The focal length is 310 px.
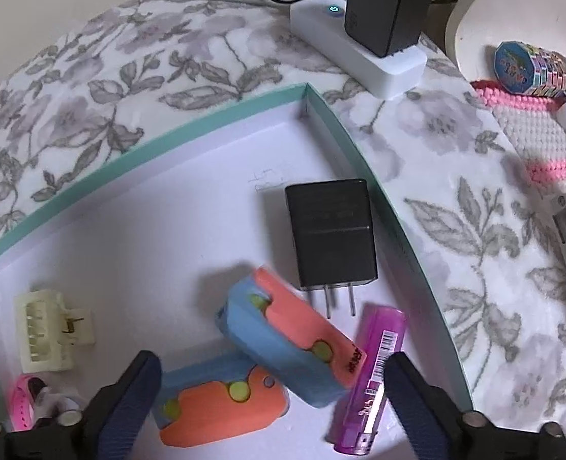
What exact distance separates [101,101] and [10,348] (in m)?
0.22

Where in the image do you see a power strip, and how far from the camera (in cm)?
(357, 50), 19.3 cm

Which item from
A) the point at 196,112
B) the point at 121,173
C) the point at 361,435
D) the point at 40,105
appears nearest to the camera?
the point at 361,435

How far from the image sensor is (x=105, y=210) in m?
0.19

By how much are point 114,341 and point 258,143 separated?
154mm

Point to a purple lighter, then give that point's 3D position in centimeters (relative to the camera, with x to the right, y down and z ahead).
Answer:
(370, 381), at (4.5, 7.4, 13.8)

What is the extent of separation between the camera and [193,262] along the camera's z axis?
0.17m

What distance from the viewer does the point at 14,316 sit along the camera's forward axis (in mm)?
169

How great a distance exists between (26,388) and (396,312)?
0.23 m

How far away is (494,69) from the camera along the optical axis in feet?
0.77

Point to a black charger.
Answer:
[332, 230]

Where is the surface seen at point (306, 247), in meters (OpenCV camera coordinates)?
(0.011, 0.008, 0.145)

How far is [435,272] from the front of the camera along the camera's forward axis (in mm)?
167

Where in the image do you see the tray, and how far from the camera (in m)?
(161, 141), 0.175 m

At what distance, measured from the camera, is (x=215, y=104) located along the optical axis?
21.5 cm

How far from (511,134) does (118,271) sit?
12.62 inches

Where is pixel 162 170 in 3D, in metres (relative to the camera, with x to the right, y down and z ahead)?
(-0.078, -0.041, 0.194)

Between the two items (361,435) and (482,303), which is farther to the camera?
(482,303)

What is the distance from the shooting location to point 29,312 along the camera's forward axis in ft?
0.47

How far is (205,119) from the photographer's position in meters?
0.17

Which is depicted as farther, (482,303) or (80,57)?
(80,57)

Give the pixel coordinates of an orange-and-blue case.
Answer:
(289,331)
